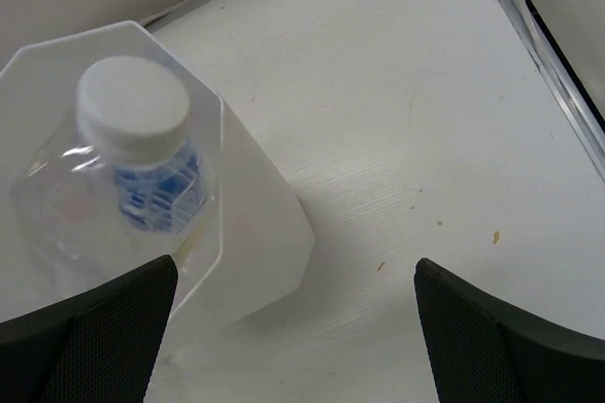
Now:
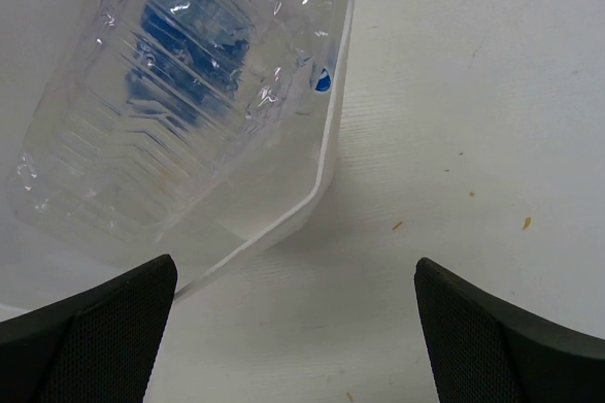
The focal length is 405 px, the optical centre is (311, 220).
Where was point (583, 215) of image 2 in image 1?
[547, 218]
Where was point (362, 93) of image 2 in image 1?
[325, 161]
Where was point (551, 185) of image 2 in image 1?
[509, 198]
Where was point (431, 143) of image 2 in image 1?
[393, 188]
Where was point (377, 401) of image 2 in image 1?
out of view
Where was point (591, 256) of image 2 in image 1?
[565, 253]
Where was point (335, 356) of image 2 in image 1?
[353, 398]
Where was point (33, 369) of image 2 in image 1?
on the gripper
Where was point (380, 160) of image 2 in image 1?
[353, 213]
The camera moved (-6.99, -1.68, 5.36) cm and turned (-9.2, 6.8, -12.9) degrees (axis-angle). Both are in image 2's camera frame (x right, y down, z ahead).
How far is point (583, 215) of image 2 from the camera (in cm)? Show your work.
Same point in image 1: (547, 218)
Lens distortion: small
Corrected for the turn = (547, 218) rotated by (9.2, -6.8, 12.9) degrees = (489, 200)
Shift in x = 489 - 583 = -94 px
Pixels from centre = 489 - 311 = 178 px
Depth = (focal length · move right - pixels from centre · move ahead) / shift = (405 · (-6.99) - 178 · 5.36) / (-94) = (-2830.95 - 954.08) / (-94) = -3785.03 / (-94) = 40.3 cm
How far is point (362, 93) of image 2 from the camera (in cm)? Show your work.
Same point in image 1: (325, 161)
Lens distortion: small
Corrected for the turn = (325, 161) rotated by (9.2, -6.8, 12.9) degrees = (298, 92)
Shift in x = 298 - 362 = -64 px
Pixels from centre = 298 - 311 = -13 px
Depth = (focal length · move right - pixels from centre · move ahead) / shift = (405 · (-6.99) - (-13) · 5.36) / (-64) = (-2830.95 - (-69.68)) / (-64) = -2761.27 / (-64) = 43.1 cm
